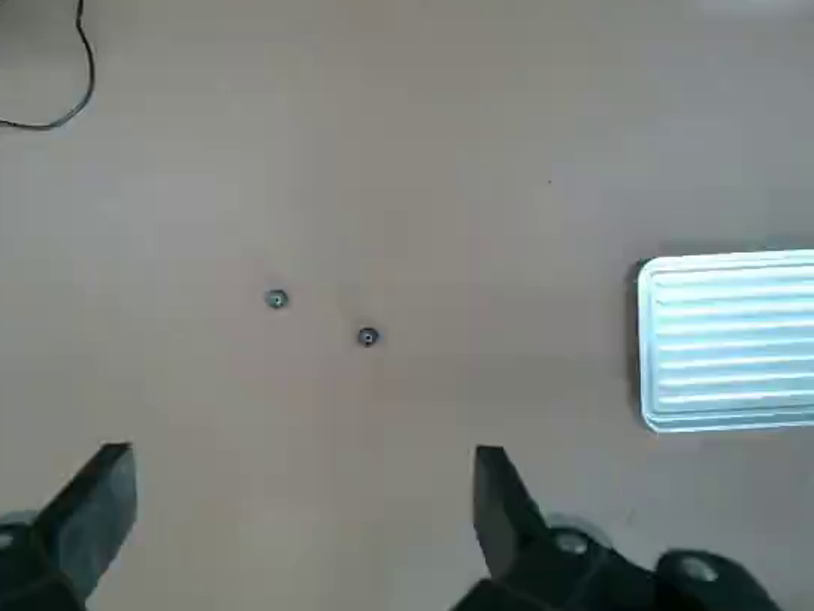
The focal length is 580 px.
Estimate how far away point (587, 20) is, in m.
0.643
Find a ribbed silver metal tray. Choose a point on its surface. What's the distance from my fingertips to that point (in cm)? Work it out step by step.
Where the fingertips would meet: at (308, 454), depth ≈ 15.6 cm
Ribbed silver metal tray: at (726, 318), depth ≈ 65.5 cm
Forward = object depth - fingertip depth = 65.5 - 15.6 = 49.9 cm
Right of the fingertips ≈ 45.0 cm
Down from the fingertips ≈ 0.9 cm
Distance = √(forward² + right² + down²) = √(49.9² + 45.0² + 0.9²) = 67.2 cm
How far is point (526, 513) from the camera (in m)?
0.107
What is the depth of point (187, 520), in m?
0.660
